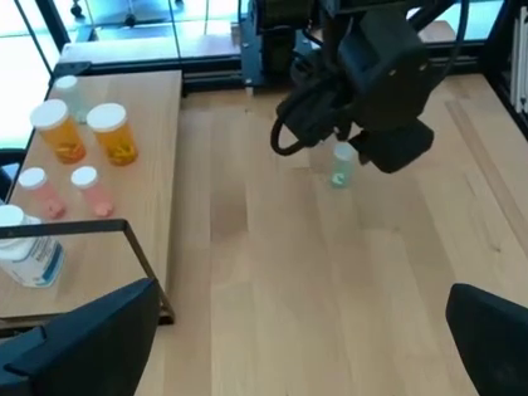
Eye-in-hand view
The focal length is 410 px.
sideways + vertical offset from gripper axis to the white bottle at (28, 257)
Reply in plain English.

The gripper should go 23.6 centimetres to the left and 9.8 centimetres down.

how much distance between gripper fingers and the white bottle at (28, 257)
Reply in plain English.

Close to 35.8 centimetres.

